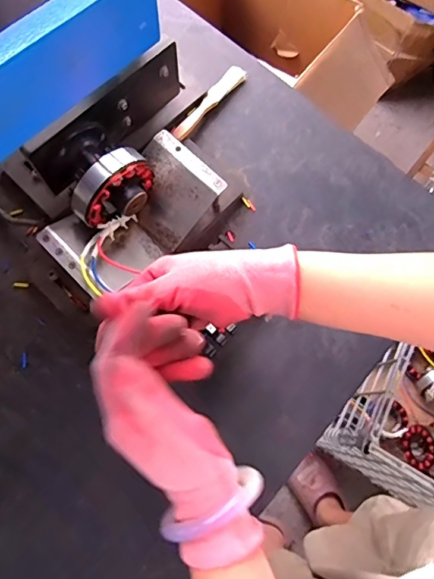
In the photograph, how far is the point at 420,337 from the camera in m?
0.35

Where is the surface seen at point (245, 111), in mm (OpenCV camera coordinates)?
(38, -234, 591)

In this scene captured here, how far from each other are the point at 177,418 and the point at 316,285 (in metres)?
0.14

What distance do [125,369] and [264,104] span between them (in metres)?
0.44

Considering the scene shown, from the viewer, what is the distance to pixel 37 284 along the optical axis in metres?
0.51

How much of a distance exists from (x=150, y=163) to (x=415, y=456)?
2.957 ft

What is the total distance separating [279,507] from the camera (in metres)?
1.24

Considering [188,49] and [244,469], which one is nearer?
[244,469]

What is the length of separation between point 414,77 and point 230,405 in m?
1.35

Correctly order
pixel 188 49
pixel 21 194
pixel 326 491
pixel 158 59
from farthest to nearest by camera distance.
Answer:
pixel 326 491
pixel 188 49
pixel 21 194
pixel 158 59

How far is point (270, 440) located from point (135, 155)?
0.31 meters

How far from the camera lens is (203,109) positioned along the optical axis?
577 mm

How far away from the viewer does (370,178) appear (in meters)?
0.57

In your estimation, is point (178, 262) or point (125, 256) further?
point (125, 256)

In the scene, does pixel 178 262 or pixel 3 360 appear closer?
pixel 178 262

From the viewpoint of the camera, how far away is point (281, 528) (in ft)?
3.95

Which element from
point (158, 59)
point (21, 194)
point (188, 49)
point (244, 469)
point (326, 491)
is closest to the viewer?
point (244, 469)

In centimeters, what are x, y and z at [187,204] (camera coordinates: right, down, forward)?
(-3.1, -9.3, 50.2)

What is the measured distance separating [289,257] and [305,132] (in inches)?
11.71

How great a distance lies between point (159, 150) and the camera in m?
0.51

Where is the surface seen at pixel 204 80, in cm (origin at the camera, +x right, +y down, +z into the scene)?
(-1.6, -27.6, 58.7)

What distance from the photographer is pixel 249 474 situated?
349 mm

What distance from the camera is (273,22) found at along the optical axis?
116.2cm
